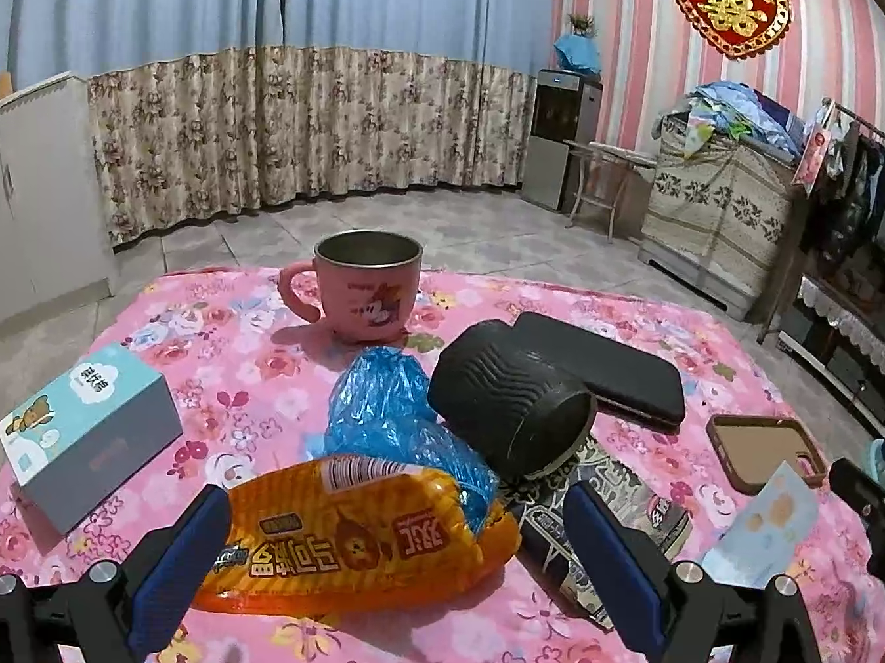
**Question:** Poking the black phone so it moves toward the image's vertical centre line: left or right side?
(A) left (B) right
**Answer:** (B)

**Question:** If a card slides sideways across the lens and the pink mug is still visible after the black phone is hidden, which side did the card come from, right or left?
(A) left (B) right
**Answer:** (B)

**Question:** If the robot finishes with the orange snack wrapper and moves on to the tipped black cup, is its sideways motion in the image to the right or left?
(A) left (B) right
**Answer:** (B)

**Question:** If pixels are streamed from the bottom row upward, does the black phone arrive before the orange snack wrapper?
(A) yes (B) no
**Answer:** (B)

**Question:** If the box drawn around the tipped black cup is expanded until it covers the orange snack wrapper too, which vertical edge of the box stays where it was, the left or right one?
(A) right (B) left
**Answer:** (A)

